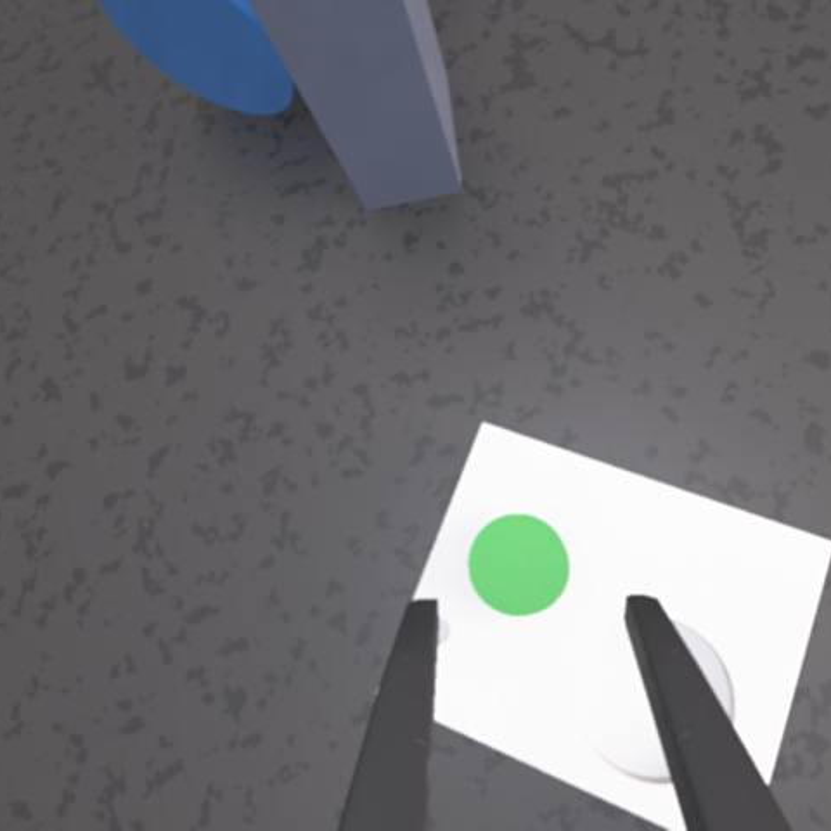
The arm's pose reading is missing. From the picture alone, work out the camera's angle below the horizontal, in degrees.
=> 69
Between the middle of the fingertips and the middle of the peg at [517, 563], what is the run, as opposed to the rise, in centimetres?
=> 1
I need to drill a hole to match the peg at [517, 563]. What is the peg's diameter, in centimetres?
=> 2
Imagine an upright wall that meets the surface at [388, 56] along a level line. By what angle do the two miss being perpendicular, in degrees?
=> 90
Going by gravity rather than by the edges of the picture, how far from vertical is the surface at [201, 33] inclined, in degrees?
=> 0
